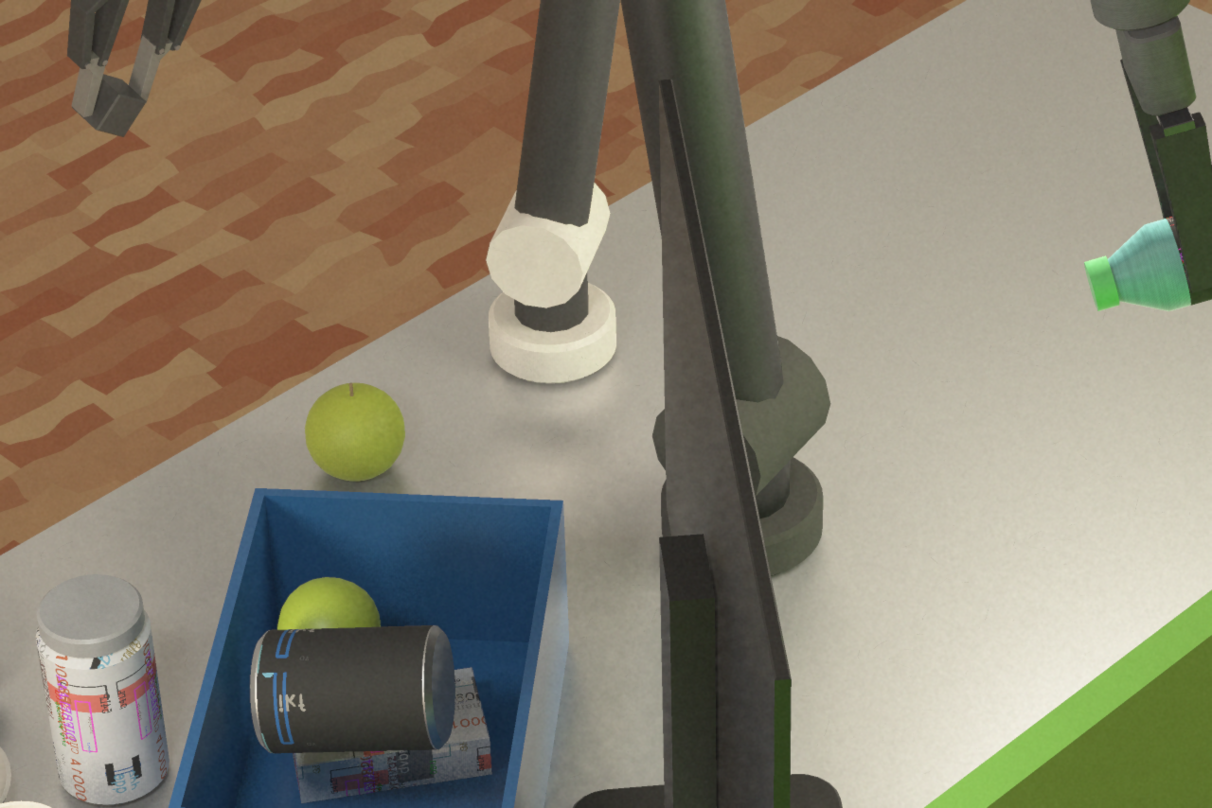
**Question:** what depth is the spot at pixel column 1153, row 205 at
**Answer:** 2.69 m

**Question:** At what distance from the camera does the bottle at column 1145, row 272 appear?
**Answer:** 2.02 m

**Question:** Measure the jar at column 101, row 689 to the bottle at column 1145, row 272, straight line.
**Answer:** 0.68 m

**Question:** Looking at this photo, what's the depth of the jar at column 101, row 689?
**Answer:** 2.13 m

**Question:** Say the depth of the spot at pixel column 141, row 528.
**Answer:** 2.41 m

